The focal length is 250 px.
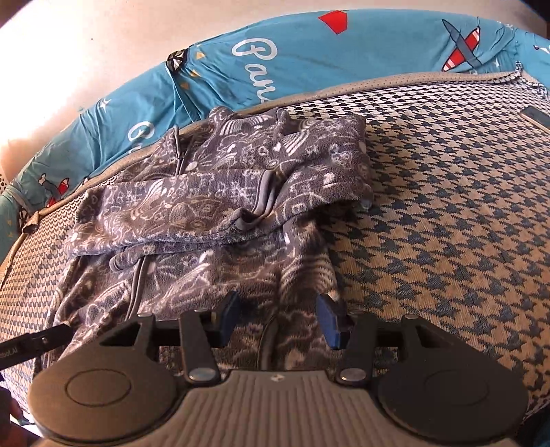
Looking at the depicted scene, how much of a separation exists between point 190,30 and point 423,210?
23.18 inches

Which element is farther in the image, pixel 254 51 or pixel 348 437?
pixel 254 51

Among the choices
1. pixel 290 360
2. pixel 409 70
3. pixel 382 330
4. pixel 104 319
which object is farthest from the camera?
pixel 409 70

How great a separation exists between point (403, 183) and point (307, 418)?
25.2cm

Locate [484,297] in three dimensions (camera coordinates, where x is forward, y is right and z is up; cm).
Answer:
(14.0, 15.4, -4.3)

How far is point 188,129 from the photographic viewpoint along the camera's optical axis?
460 mm

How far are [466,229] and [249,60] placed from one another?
1.522 ft

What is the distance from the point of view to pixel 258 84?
440 mm

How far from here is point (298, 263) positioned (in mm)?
184

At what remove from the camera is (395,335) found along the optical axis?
79 mm

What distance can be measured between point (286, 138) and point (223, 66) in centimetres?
28.4

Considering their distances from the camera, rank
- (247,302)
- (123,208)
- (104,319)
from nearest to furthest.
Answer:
(247,302) < (104,319) < (123,208)

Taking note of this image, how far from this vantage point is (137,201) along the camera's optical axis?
1.074 feet

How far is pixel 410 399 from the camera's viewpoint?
0.043 metres

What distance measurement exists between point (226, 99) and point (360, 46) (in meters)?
0.295

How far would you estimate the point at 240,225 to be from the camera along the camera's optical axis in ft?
0.714

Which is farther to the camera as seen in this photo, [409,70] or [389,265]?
[409,70]

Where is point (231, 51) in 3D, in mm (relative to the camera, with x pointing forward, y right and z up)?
(400, -88, 368)

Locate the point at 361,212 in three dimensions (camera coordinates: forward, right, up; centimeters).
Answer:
(23.3, 8.0, 2.5)

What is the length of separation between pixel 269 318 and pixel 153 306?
11.2 cm

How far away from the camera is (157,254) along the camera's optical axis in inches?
9.53

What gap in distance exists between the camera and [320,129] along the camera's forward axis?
276 mm

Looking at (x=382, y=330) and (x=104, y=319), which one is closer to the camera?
(x=382, y=330)
